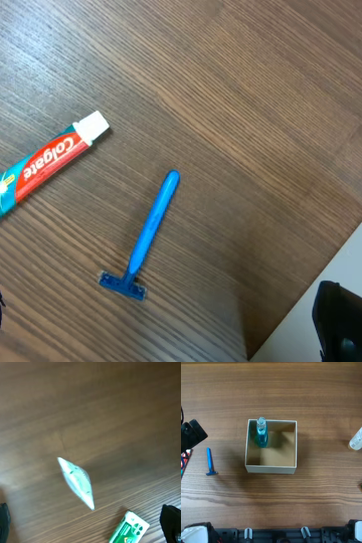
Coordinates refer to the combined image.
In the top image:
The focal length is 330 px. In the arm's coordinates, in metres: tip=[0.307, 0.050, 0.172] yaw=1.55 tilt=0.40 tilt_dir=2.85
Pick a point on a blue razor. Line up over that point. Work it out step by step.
Blue razor: at (150, 231)
Where the gripper would land: (133, 205)
Gap right in the image ≈ 0.013 m
Gap up in the image ≈ -0.020 m
Image right, in the arm's axes = (cos(yaw), sin(yaw)) = (cos(1.55), sin(1.55)) = (0.021, 1.000)
Image up, in the arm's axes = (-sin(yaw), cos(yaw)) = (-1.000, 0.021)
Move = gap right · image right + gap up · image up = 0.013 · (0.021, 1.000) + (-0.020) · (-1.000, 0.021) = (0.020, 0.013) m
Goal = tip + move = (0.307, 0.050) + (0.020, 0.013) = (0.327, 0.063) m
Distance to move = √(0.020² + 0.013²) = 0.024 m
Already lined up (within 0.02 m)? 0.024 ≥ 0.02, so no
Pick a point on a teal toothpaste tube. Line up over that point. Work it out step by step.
Teal toothpaste tube: at (28, 173)
Where the gripper would land: (133, 205)
Gap right in the image ≈ -0.082 m
Gap up in the image ≈ 0.028 m
Image right, in the arm's axes = (cos(yaw), sin(yaw)) = (cos(1.55), sin(1.55)) = (0.021, 1.000)
Image up, in the arm's axes = (-sin(yaw), cos(yaw)) = (-1.000, 0.021)
Move = gap right · image right + gap up · image up = -0.082 · (0.021, 1.000) + 0.028 · (-1.000, 0.021) = (-0.030, -0.081) m
Goal = tip + move = (0.307, 0.050) + (-0.030, -0.081) = (0.277, -0.031) m
Distance to move = √((-0.030)² + (-0.081)²) = 0.086 m
Already lined up (within 0.02 m)? 0.086 ≥ 0.02, so no
